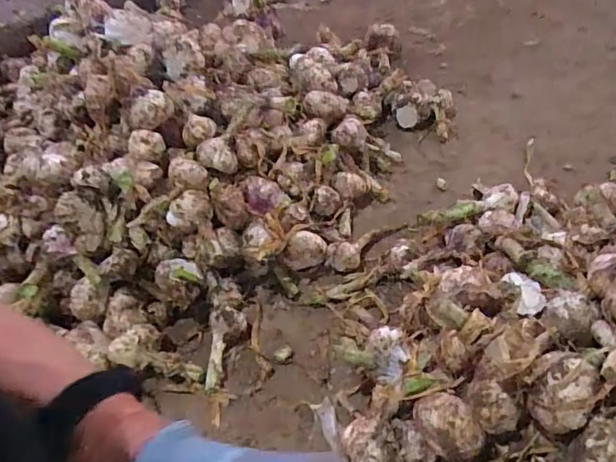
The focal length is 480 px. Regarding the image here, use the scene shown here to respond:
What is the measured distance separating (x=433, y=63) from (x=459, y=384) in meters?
0.724

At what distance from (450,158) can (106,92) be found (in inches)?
18.68

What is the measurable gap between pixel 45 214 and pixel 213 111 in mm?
251

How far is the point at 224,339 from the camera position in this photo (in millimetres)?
565

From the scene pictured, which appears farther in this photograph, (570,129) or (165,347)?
(570,129)

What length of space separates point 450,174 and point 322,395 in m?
0.371

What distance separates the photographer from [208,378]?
548 mm

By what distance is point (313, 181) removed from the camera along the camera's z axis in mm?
636

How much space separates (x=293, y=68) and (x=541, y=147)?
42.7 centimetres

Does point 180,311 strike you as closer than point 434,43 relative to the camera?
Yes

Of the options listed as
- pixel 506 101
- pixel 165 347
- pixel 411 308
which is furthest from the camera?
pixel 506 101

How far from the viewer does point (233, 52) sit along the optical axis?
72.2cm

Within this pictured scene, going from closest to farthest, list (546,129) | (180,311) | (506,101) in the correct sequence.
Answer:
(180,311) < (546,129) < (506,101)

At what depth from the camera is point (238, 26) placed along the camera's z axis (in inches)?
32.07

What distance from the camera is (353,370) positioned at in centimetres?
52.7

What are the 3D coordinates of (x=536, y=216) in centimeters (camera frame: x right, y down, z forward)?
(28.0, -1.7, 55.3)

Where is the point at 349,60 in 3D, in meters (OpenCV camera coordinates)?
(0.077, -0.308, 0.858)

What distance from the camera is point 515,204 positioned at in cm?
57.4

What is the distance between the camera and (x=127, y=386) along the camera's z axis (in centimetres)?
31.1

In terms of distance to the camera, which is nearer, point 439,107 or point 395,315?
point 395,315

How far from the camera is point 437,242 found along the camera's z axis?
0.566 metres

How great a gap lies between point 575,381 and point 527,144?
47.1 centimetres

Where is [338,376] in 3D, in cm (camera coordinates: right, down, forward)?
(3.5, 15.8, 52.8)
